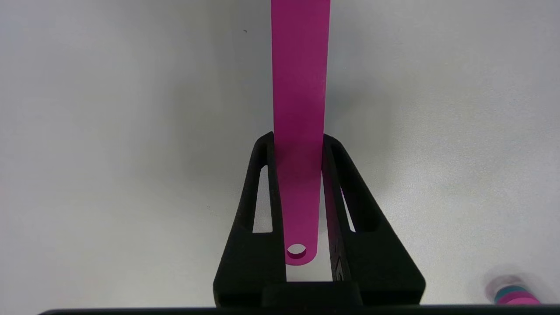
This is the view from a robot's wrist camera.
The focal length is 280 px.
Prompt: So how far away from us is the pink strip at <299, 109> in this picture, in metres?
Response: 0.106m

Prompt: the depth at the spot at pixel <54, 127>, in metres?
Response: 0.149m

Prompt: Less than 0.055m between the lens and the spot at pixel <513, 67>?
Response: No

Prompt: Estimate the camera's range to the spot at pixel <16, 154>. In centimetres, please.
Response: 15.7cm

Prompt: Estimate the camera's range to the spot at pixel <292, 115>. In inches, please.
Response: 4.2in

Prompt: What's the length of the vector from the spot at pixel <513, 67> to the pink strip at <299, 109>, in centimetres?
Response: 9.4cm

